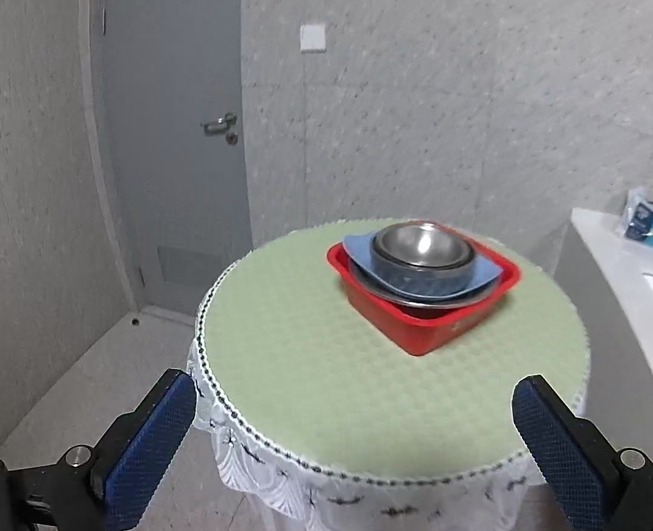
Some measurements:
Which is the closer of the two, the surface at (626, 217) or the surface at (138, 319)? Answer in a sentence.
=> The nearer to the camera, of the surface at (626, 217) and the surface at (138, 319), is the surface at (626, 217).
I wonder if the surface at (136, 276) is further away from the camera than the surface at (167, 89).
=> Yes.
Find the real distance, not the image one, between the surface at (167, 89) and the surface at (457, 222). (Unit: metres) Answer in a sentence.
=> The straight-line distance between the surface at (167, 89) and the surface at (457, 222) is 1.1 m.
How far away from the viewer does the surface at (49, 435) sit in metres? Answer in a sentence.
=> The distance from the camera to the surface at (49, 435) comes out to 1.3 m.
How far into the scene is the surface at (227, 519), counting from the camera in metres? Answer in a sentence.
=> By my estimate, the surface at (227, 519) is 1.1 m from the camera.
What is the depth value of the surface at (457, 222) in metres? Answer in a sentence.
=> The surface at (457, 222) sits 1.2 m from the camera.
